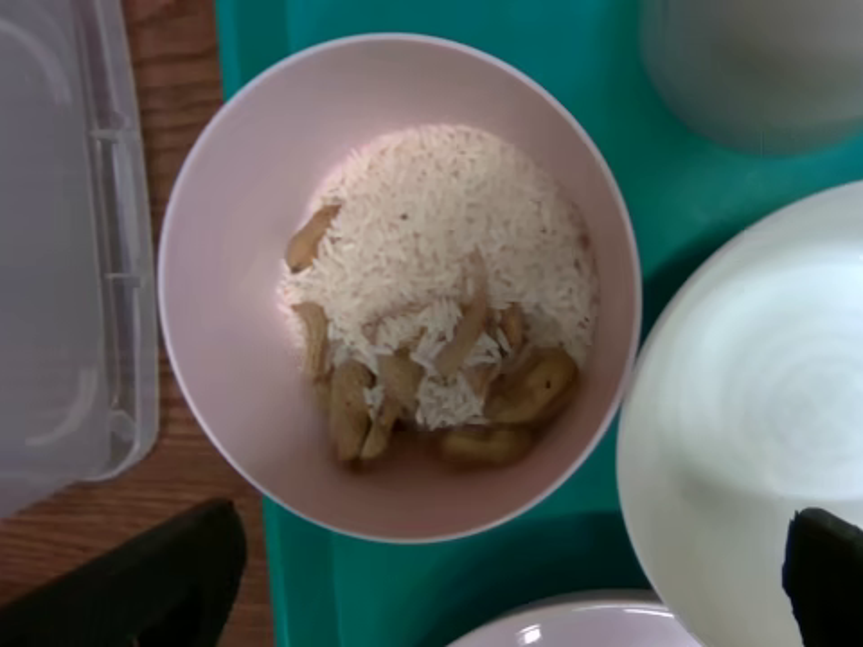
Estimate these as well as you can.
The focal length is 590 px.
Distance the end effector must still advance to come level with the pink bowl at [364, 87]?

Something like 8.8 cm.

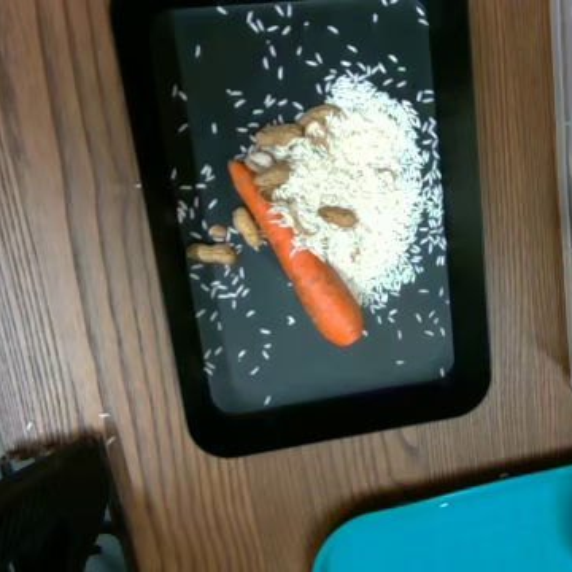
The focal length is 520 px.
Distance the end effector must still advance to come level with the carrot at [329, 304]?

Something like 20.4 cm.

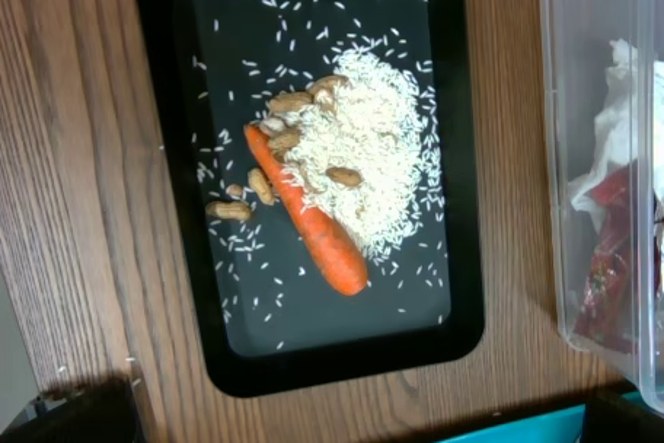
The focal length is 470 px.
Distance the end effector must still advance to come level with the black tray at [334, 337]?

Something like 20.9 cm.

